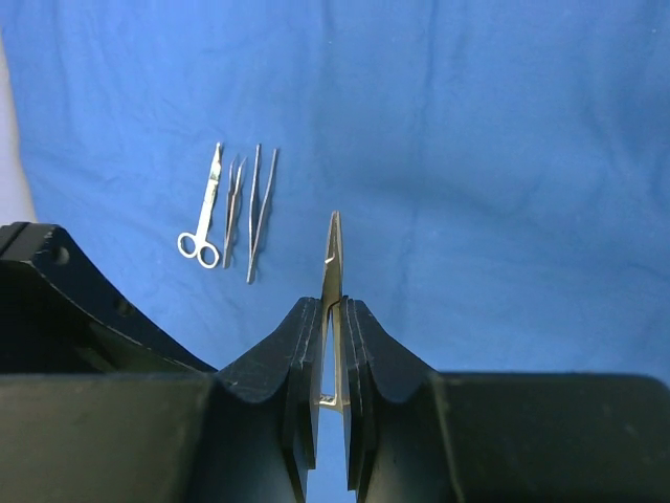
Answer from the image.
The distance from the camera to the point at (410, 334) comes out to 348 mm.
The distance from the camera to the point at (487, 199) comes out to 289 mm.
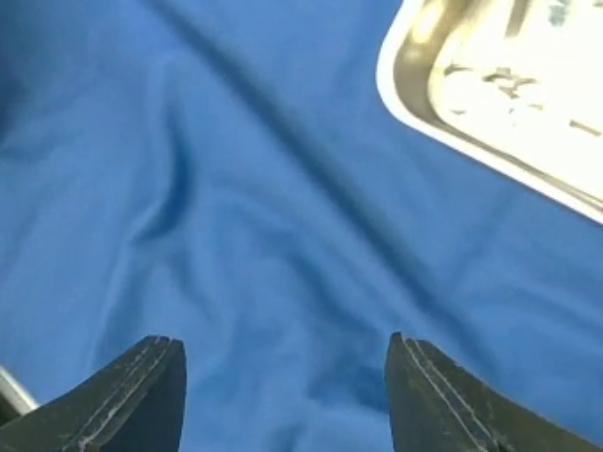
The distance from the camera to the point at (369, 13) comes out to 390 mm.
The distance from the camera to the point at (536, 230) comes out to 338 mm.
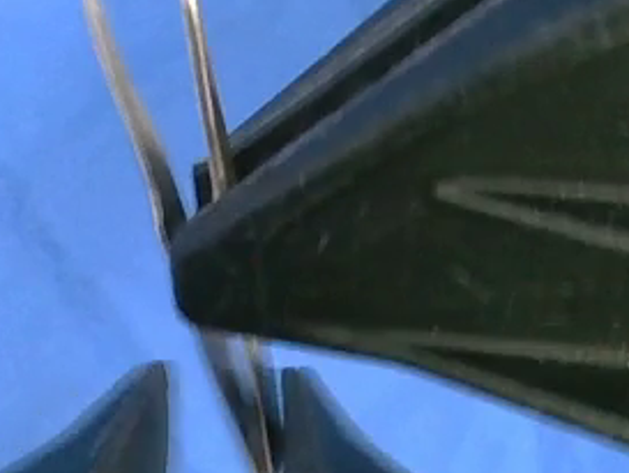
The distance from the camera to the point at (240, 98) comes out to 362 mm.
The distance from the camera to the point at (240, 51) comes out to 361 mm.
